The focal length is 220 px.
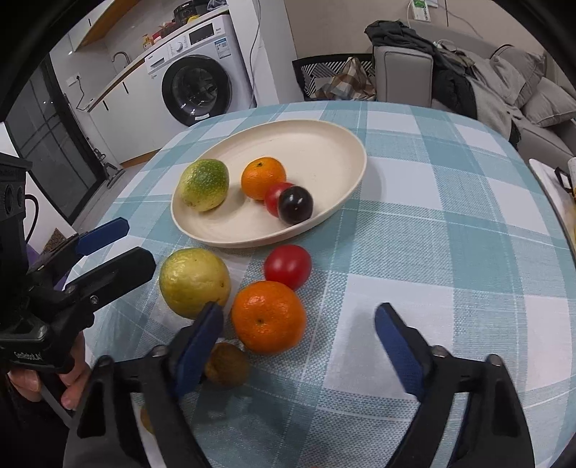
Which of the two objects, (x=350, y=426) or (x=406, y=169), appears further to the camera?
(x=406, y=169)

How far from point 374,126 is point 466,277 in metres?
0.24

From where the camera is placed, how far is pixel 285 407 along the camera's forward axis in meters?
0.10

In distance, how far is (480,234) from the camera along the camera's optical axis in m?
0.14

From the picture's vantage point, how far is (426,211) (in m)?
0.16

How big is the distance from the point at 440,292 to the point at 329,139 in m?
0.19

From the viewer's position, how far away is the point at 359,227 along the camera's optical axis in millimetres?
168

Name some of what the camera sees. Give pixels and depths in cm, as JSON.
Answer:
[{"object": "tablecloth", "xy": [449, 231], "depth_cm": 14.9}, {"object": "brown kiwi-like fruit", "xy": [227, 364], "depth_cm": 10.2}]

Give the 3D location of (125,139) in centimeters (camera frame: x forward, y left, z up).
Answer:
(134.0, 157.0, 98.5)

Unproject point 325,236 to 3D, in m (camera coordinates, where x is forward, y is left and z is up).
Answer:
(0.168, -0.020, 0.010)

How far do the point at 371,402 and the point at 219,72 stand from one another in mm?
1246

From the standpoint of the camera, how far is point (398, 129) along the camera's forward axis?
250 mm

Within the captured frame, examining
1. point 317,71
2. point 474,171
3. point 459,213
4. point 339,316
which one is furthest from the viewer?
point 317,71

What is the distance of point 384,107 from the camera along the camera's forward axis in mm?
303

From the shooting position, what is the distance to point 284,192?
5.65 inches

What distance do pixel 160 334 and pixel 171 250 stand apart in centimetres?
8.7

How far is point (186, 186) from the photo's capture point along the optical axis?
0.17 meters

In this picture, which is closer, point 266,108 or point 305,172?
point 305,172
